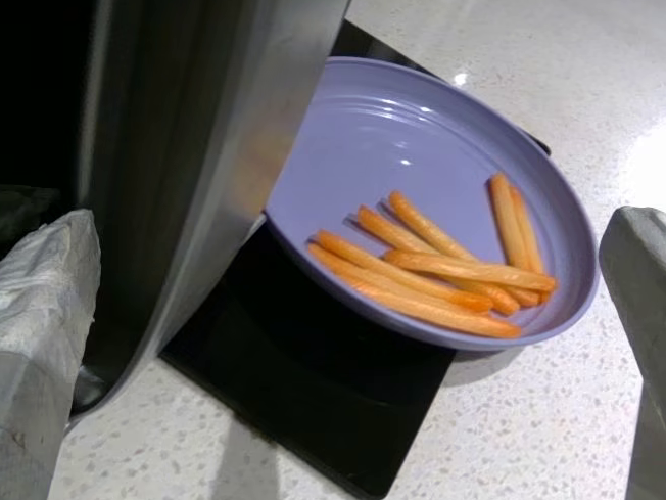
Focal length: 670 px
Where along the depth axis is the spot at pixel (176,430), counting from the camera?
23.8 cm
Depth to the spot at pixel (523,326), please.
31.9 cm
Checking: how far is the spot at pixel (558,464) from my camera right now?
29.7 cm
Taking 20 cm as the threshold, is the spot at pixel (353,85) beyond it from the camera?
yes
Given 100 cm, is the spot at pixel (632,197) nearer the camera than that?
yes
